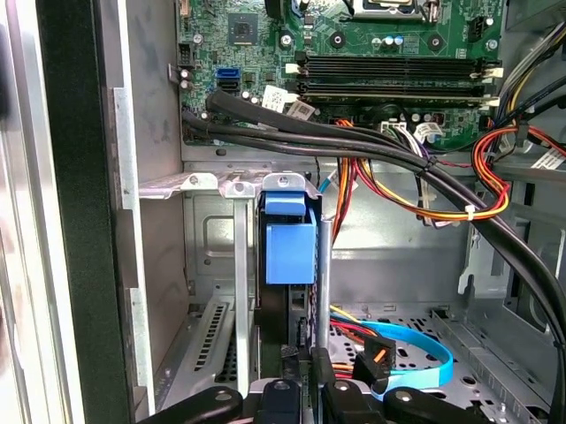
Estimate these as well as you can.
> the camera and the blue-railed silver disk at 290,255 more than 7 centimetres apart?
yes
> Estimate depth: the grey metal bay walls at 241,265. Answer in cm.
about 15.2 centimetres
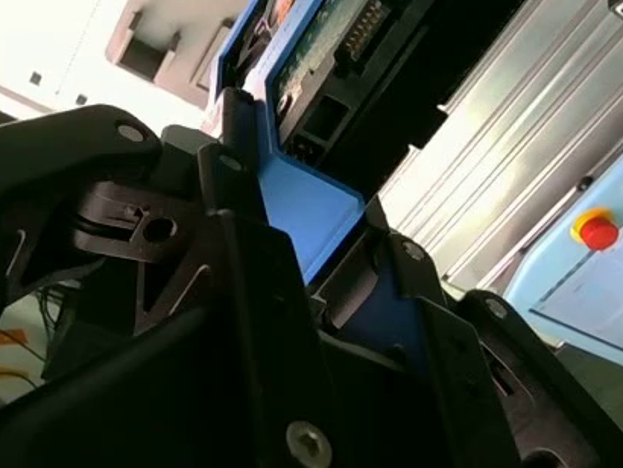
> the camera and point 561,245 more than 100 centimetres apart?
no
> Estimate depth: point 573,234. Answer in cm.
about 56.9 centimetres
